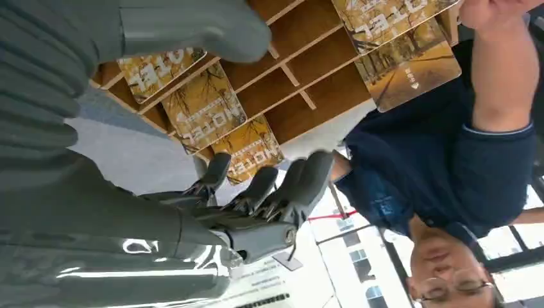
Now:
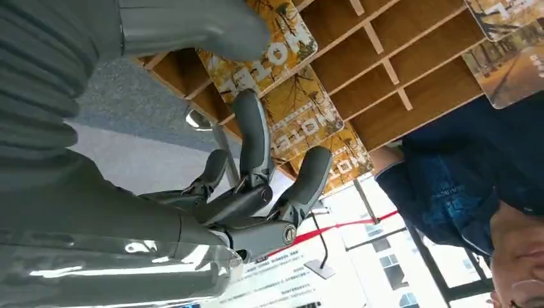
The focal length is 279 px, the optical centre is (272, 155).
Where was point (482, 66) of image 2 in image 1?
[370, 75]
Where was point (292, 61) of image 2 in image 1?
[188, 61]
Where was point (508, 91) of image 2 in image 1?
[389, 97]
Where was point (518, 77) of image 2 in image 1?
[396, 86]
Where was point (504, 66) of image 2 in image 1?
[386, 76]
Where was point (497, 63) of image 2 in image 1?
[381, 73]
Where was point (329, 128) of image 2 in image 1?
[234, 121]
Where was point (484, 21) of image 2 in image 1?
[354, 38]
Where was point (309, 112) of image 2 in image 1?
[218, 107]
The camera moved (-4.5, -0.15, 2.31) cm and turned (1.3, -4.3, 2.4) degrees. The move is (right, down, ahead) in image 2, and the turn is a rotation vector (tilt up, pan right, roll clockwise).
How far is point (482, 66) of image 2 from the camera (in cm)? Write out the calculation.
Match in image 1: (370, 75)
Lens distortion: small
Without the rotation = (370, 75) rotated by (-1.3, 4.3, -2.4) degrees = (390, 75)
Shift in x = 390 - 482 = -92 px
Pixels from centre = 390 - 272 = 118 px
Depth = (focal length * move right - pixels from centre * move ahead) / shift = (279 * (-4.5) - 118 * 2.31) / (-92) = (-1255.5 - 272.58) / (-92) = -1528.08 / (-92) = 16.6 cm
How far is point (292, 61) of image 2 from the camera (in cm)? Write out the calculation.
Match in image 1: (188, 61)
Lens distortion: small
Without the rotation = (188, 61) rotated by (-1.3, 4.3, -2.4) degrees = (207, 73)
Shift in x = 207 - 292 = -85 px
Pixels from centre = 207 - 272 = -65 px
Depth = (focal length * move right - pixels from centre * move ahead) / shift = (279 * (-4.5) - (-65) * 2.31) / (-85) = (-1255.5 - (-150.15)) / (-85) = -1105.35 / (-85) = 13.0 cm
